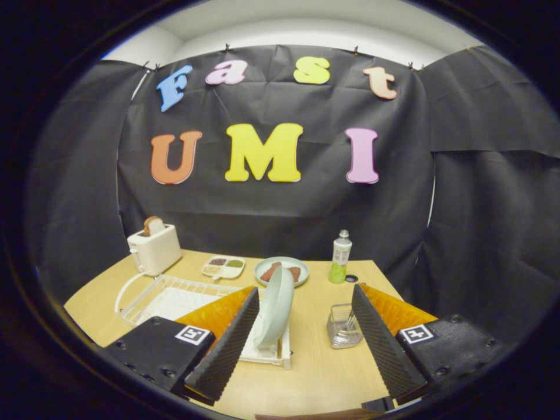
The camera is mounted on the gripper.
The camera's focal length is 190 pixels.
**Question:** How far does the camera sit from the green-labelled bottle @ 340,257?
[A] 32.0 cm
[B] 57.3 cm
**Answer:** [B]

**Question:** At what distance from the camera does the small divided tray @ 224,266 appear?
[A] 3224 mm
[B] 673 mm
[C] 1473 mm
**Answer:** [B]

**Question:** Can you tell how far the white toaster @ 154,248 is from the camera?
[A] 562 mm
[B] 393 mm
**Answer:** [A]

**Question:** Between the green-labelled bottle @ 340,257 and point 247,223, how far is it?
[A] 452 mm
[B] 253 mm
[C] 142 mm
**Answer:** [A]

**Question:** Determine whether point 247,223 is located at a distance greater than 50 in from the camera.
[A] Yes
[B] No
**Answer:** [B]

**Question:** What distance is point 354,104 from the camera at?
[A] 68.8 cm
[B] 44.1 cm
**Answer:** [A]

